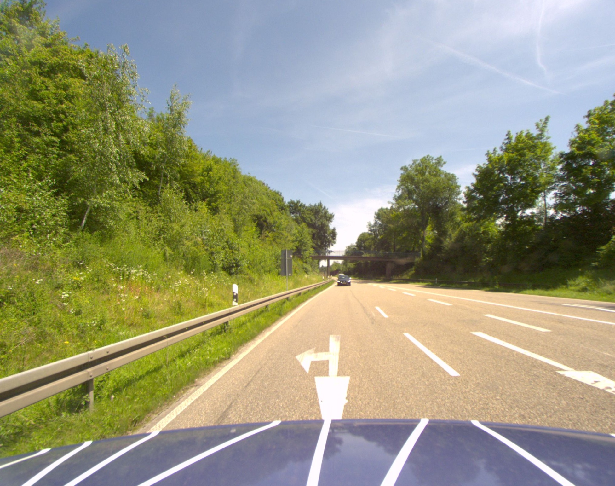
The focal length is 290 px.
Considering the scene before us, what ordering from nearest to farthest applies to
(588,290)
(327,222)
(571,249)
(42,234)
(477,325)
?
(477,325)
(42,234)
(588,290)
(571,249)
(327,222)

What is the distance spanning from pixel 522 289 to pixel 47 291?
84.7ft

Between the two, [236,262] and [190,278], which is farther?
[236,262]

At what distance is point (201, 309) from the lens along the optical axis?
12.2 m

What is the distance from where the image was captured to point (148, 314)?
891cm

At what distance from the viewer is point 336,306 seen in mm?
14401

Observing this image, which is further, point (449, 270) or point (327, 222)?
point (327, 222)

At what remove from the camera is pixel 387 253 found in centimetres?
7069

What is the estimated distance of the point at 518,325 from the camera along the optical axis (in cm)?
782

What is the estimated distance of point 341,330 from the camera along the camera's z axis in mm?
8305

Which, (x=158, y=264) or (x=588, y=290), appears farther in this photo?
(x=588, y=290)

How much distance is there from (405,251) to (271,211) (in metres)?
33.9

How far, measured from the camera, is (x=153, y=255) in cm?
1342

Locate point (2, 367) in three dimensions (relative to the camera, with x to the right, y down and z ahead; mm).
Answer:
(-5023, 2082, 4929)

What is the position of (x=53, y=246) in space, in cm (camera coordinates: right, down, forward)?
(-818, 18, 1002)

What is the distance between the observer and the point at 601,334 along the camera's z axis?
6376mm

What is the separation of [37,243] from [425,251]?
49642 mm

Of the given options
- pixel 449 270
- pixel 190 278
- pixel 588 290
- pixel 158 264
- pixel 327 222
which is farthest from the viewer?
pixel 327 222

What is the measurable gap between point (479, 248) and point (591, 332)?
100 ft

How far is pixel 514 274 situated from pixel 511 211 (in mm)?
6413

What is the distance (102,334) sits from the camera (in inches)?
266

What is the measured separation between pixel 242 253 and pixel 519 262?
2602 cm

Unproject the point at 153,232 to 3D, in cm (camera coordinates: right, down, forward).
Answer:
(-782, -46, 1556)
